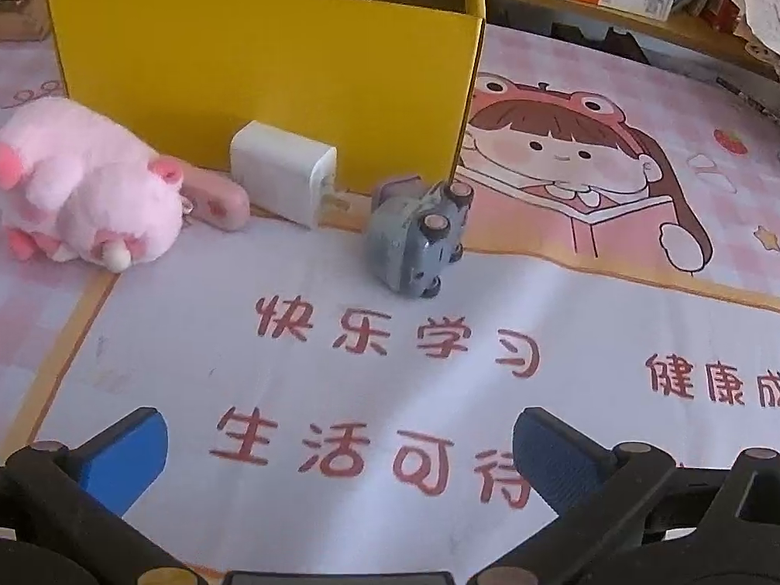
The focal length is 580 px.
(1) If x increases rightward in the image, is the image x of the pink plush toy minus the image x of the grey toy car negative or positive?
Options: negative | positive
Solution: negative
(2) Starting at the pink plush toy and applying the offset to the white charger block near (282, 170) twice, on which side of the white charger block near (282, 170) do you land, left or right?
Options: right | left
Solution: right
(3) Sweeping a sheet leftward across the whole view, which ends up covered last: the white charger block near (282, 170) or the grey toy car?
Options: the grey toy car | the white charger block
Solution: the white charger block
